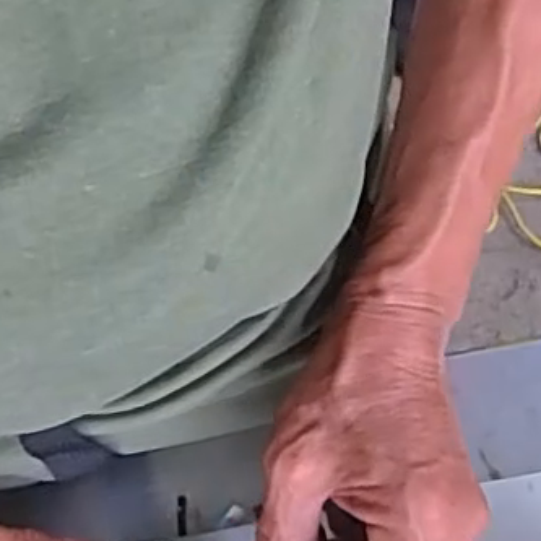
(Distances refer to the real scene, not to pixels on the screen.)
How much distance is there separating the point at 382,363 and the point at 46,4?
6.85 inches

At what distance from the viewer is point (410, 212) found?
1.170ft

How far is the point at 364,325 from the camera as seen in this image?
1.156 ft

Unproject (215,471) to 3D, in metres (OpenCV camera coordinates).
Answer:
(-0.026, 0.097, 0.457)

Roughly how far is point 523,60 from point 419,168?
2.06 inches

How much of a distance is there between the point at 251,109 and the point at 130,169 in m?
0.036

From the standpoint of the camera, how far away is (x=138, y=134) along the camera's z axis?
253 millimetres

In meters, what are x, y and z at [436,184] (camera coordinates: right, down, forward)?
(0.060, -0.031, 0.354)

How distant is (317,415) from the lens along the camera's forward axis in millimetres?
345

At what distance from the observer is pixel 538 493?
417mm

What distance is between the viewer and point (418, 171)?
359 millimetres

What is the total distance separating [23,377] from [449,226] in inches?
6.42

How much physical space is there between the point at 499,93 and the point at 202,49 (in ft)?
0.455

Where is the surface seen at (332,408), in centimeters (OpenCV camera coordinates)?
(2.2, 5.0, 34.4)

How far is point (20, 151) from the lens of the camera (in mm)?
241

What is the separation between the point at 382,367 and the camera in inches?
13.69

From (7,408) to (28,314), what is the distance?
0.183 feet

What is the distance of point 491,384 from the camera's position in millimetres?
444
